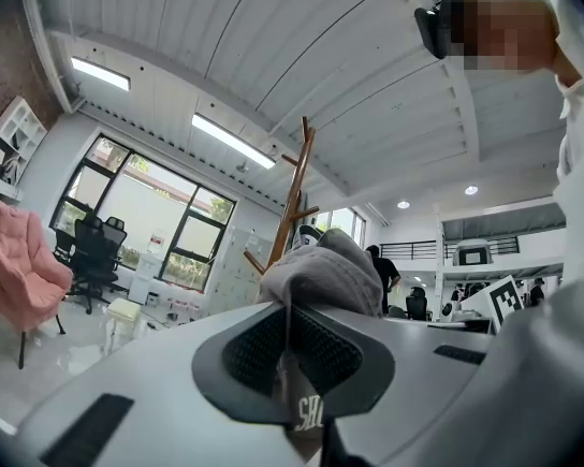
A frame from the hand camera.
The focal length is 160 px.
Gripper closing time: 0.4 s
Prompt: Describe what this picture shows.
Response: A gripper with dark textured jaws holds grey cloth in a bright, white-walled workspace with a wooden coat stand, a pink chair, black office chairs and large windows, and a person in black stands in the background.

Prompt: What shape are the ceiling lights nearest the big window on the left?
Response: They are long, narrow rectangles.

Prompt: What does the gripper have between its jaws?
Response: A piece of grey fabric

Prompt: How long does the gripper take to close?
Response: The gripper takes 0.4 s to close.

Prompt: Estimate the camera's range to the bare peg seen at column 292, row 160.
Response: approximately 0.56 metres

